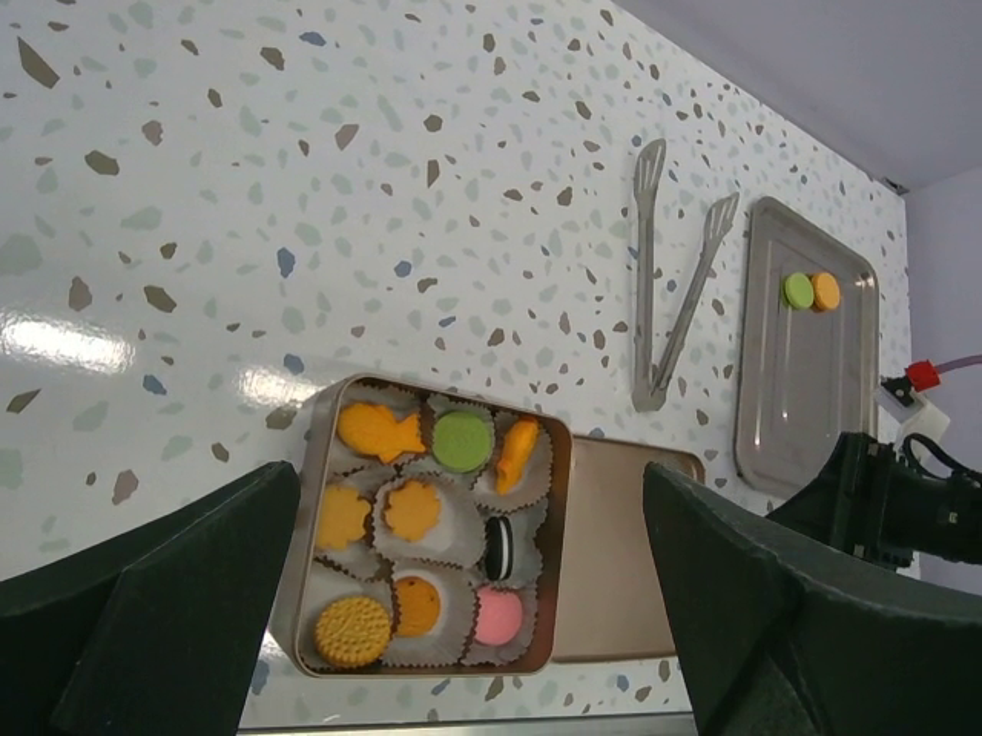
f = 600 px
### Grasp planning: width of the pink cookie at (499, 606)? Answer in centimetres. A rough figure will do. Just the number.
3

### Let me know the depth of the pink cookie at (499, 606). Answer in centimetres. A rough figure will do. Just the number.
44

